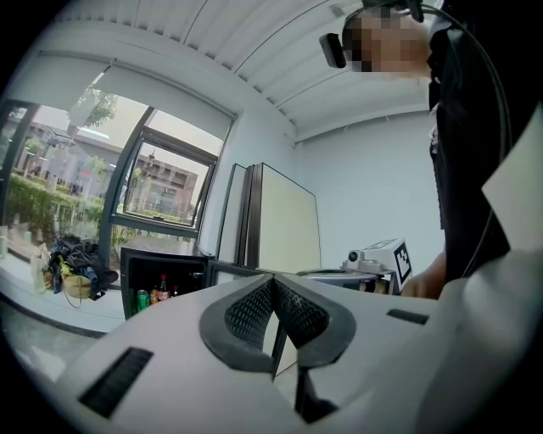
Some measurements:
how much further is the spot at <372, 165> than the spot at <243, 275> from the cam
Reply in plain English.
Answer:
Relative to the camera, the spot at <372, 165> is deeper than the spot at <243, 275> by 26.3 in.
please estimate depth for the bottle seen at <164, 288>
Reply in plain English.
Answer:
The distance between the lens and the bottle seen at <164, 288> is 17.9 in.
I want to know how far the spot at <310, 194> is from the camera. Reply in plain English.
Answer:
The depth of the spot at <310, 194> is 59.6 in.
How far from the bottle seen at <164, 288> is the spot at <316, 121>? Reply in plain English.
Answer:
Between the spot at <316, 121> and the bottle seen at <164, 288>, the distance is 94.2 in.
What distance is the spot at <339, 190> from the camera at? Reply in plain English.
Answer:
The image puts the spot at <339, 190> at a depth of 54.0 in.
